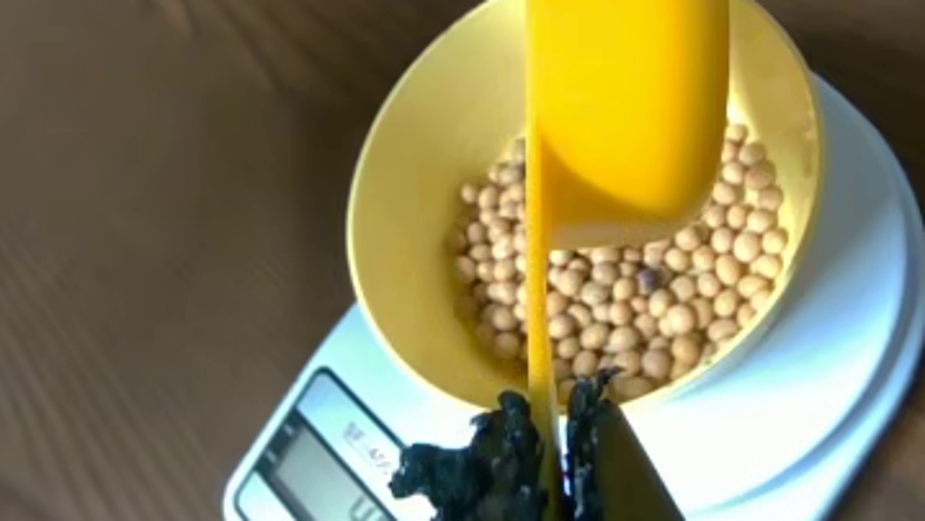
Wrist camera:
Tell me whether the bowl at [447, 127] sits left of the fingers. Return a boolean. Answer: True
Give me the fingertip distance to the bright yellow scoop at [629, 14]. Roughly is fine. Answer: 6 cm
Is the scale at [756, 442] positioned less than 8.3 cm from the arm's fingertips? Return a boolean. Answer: False
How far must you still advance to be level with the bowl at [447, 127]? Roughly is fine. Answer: 15 cm
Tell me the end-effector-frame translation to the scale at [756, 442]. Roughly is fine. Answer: Right by 5 cm, then down by 7 cm, then forward by 8 cm
